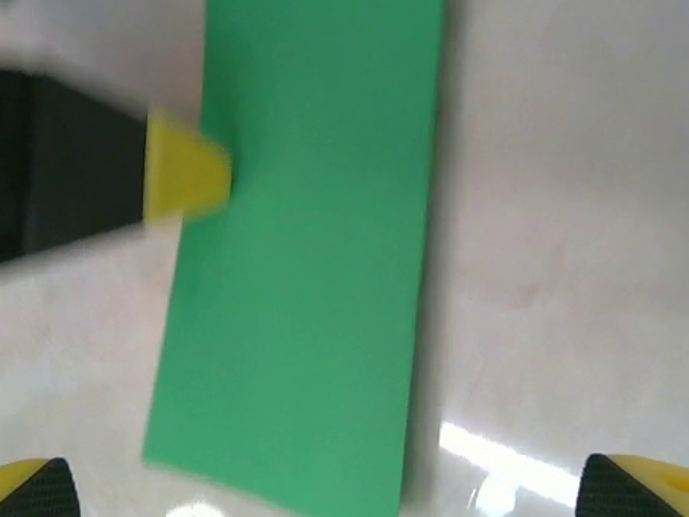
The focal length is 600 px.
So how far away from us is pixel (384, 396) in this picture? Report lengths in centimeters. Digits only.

18.1

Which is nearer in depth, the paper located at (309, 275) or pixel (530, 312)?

pixel (530, 312)

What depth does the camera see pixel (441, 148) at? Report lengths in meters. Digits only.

0.166

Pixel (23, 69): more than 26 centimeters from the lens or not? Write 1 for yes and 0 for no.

0

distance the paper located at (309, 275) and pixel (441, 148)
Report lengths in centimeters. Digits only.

6.0

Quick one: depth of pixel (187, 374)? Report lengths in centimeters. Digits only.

22.9

